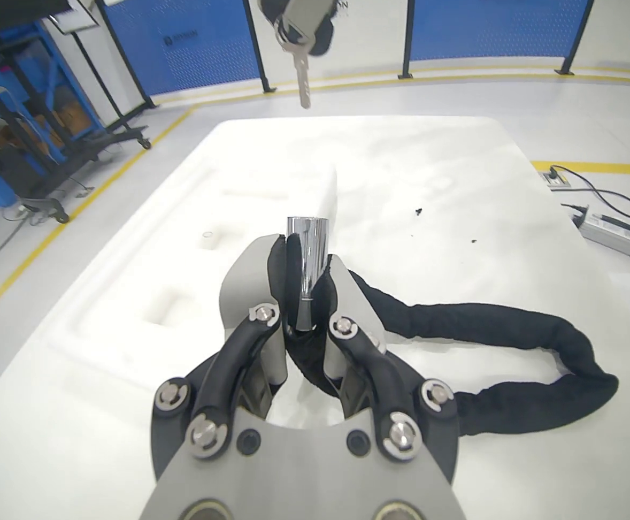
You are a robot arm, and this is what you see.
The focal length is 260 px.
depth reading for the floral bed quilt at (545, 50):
Not in frame.
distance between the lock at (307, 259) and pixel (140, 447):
20.0 cm.
